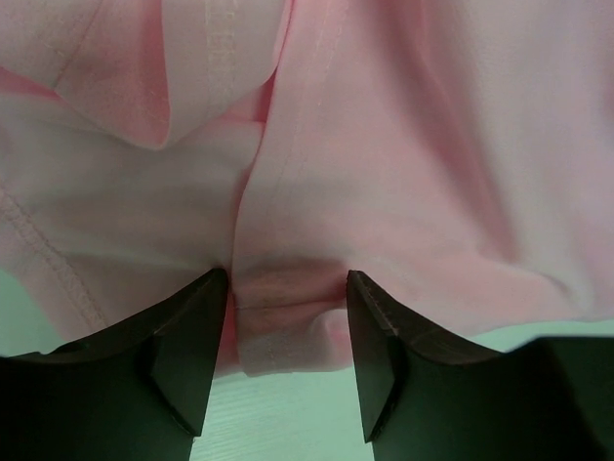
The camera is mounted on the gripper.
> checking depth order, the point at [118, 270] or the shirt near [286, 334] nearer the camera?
the point at [118, 270]
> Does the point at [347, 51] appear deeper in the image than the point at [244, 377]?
no
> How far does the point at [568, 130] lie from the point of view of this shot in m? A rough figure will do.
approx. 0.15m
